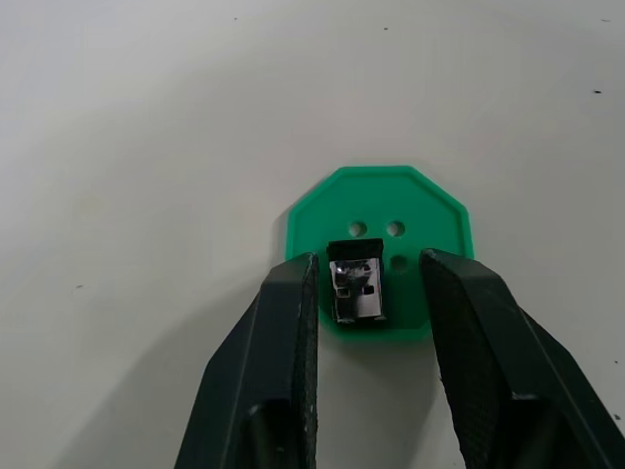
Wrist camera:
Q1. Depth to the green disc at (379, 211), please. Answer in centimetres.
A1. 11.3cm.

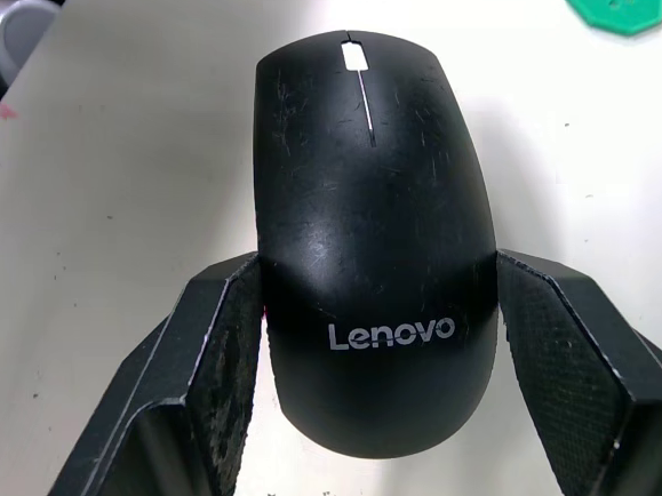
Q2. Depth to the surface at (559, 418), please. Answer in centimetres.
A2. 7.2cm.

